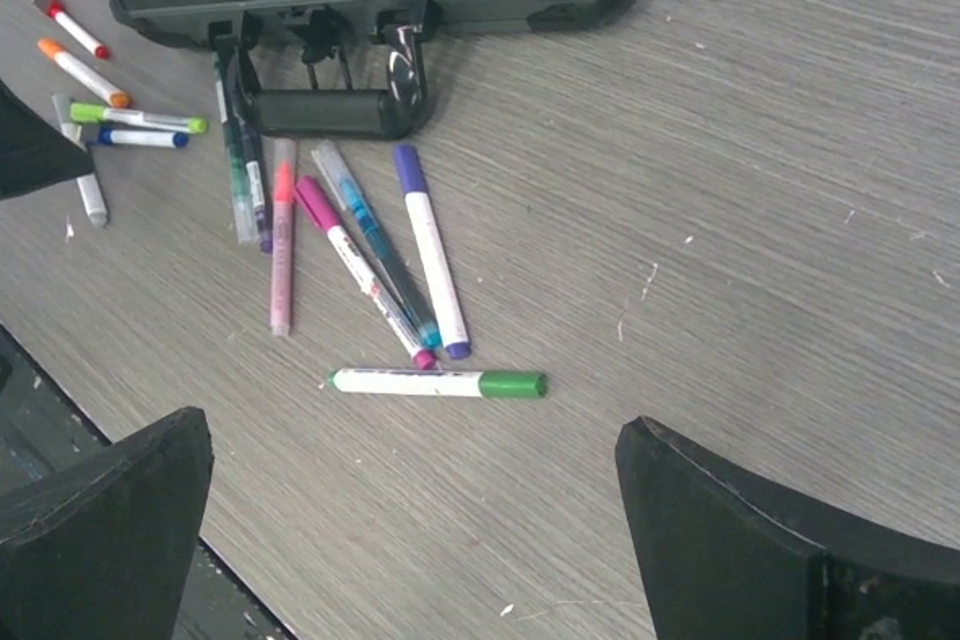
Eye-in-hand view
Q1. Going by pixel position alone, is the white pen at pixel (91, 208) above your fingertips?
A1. Yes.

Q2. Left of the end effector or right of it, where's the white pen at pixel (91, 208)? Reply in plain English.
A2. Left.

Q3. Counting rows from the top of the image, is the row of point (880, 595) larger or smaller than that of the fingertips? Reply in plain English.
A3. The row number is larger for point (880, 595).

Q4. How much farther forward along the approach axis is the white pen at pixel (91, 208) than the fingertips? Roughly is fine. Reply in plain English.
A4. About 32 cm along the axis.

